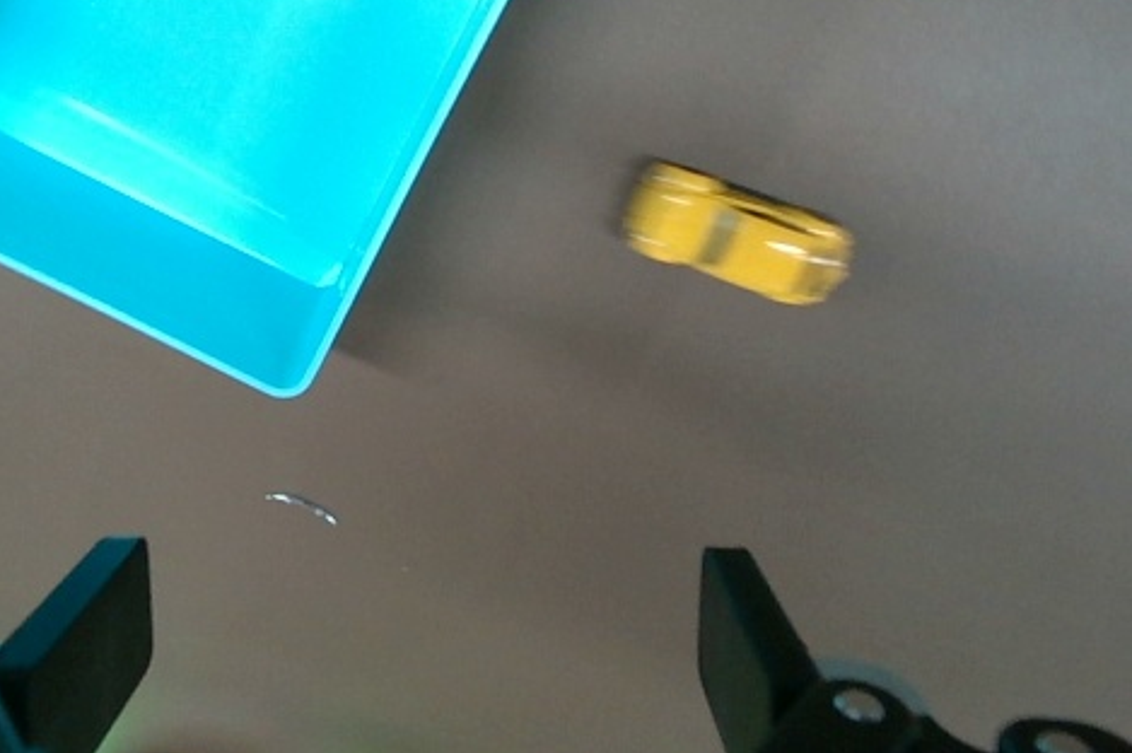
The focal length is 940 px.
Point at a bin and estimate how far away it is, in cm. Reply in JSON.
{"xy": [261, 18], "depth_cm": 45.8}
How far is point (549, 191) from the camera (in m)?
0.481
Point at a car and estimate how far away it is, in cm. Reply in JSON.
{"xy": [737, 232], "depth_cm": 44.8}
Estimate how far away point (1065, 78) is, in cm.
45.2
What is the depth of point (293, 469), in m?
0.539
